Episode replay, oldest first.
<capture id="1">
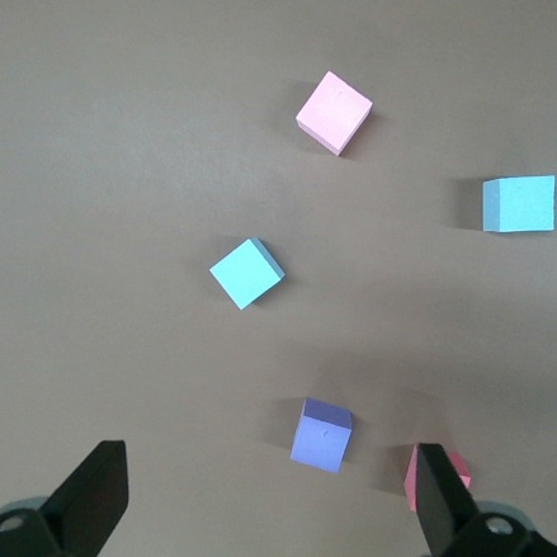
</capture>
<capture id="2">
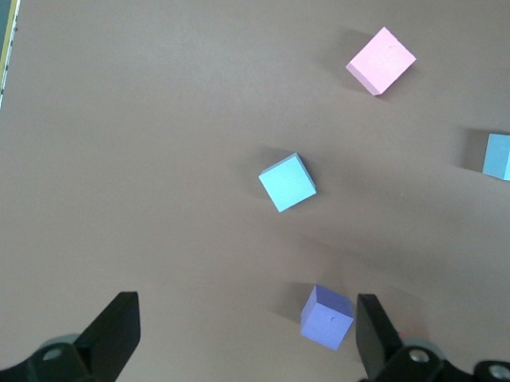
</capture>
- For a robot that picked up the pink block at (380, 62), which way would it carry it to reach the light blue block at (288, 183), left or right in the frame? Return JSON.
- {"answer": "left"}
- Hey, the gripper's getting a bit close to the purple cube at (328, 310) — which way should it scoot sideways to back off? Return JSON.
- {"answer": "left"}
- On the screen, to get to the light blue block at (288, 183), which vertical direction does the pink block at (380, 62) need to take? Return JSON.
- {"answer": "down"}
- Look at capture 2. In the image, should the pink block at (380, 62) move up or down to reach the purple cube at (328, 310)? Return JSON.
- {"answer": "down"}
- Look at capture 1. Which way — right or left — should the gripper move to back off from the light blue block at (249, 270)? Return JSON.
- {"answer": "right"}
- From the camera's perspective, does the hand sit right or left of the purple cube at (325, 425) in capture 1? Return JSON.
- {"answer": "left"}
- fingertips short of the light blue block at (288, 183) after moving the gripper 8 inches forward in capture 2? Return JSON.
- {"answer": true}
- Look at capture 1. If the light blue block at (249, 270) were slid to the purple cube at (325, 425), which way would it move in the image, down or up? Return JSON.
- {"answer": "down"}
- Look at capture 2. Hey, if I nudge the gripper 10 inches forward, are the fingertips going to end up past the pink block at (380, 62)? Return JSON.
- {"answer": false}
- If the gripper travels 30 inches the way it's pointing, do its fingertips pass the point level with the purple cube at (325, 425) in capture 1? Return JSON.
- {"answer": true}
